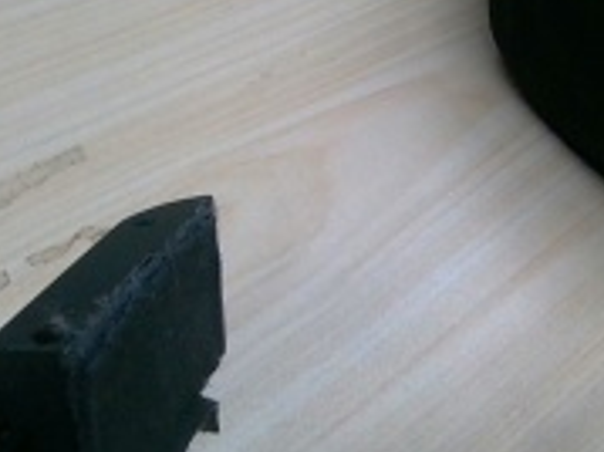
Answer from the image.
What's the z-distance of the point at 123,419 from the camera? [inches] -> 3.0 in.
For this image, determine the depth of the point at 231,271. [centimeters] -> 18.1 cm.
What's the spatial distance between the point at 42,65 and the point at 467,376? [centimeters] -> 15.0 cm.
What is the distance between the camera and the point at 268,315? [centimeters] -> 17.3 cm.
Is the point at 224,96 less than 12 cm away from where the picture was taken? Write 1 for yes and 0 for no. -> 0
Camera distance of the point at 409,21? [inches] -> 9.2 in.
